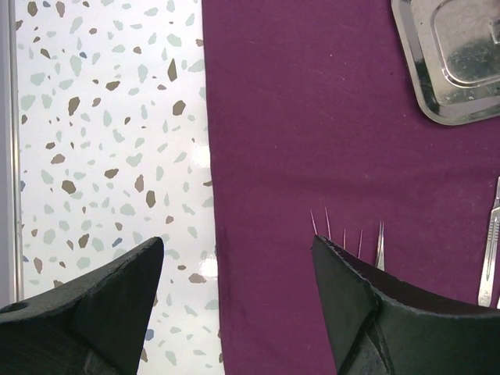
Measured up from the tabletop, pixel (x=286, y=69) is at 0.0 centimetres.
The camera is 33.7 centimetres above the tabletop.
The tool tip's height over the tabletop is 19.2 centimetres.
